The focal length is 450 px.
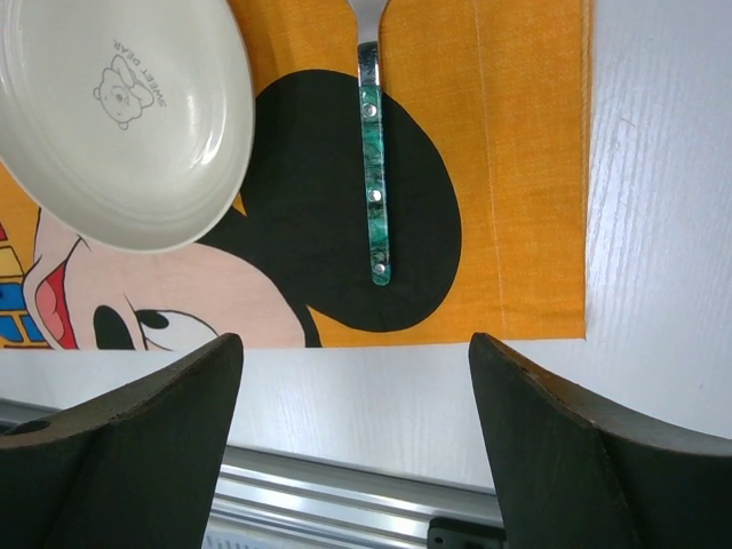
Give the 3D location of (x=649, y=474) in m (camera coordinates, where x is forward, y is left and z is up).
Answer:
(0.057, -0.036, -0.025)

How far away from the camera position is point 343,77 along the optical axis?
9.42 inches

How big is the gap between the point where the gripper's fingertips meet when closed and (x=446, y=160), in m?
0.135

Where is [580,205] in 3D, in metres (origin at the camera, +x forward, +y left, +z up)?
(0.235, -0.113, 0.039)

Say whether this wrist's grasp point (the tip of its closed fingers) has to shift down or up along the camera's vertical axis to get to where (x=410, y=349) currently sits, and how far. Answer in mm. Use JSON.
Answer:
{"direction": "down", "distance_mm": 27}

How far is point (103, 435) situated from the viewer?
0.069 metres

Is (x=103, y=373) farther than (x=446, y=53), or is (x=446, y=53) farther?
(x=103, y=373)

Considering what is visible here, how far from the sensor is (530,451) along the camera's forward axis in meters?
0.096

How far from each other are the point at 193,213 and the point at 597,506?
0.281 metres

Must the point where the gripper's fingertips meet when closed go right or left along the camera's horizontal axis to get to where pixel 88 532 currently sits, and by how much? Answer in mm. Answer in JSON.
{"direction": "left", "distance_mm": 38}

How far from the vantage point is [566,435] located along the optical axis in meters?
0.079

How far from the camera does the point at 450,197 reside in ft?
0.823

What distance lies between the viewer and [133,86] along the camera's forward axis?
10.73 inches

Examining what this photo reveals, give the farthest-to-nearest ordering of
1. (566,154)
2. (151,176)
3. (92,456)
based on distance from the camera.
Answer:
1. (151,176)
2. (566,154)
3. (92,456)

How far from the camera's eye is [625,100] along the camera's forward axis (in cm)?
21.1

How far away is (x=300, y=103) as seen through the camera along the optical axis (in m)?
0.251

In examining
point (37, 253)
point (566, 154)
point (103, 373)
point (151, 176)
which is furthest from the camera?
point (103, 373)

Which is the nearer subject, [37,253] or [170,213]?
[170,213]

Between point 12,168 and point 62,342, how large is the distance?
0.166 m

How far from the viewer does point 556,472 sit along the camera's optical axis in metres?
0.083

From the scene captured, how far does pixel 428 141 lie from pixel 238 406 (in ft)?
0.851

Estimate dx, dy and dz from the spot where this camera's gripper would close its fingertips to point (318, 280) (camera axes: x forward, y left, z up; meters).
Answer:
(0.146, 0.027, 0.019)

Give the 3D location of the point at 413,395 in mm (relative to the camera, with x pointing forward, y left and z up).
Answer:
(316, -33, -82)

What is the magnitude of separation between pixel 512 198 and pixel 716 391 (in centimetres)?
16.7

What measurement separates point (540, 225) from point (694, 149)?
0.078 m

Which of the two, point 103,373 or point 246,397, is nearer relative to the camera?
point 246,397

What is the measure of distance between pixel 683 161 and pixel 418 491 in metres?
0.289
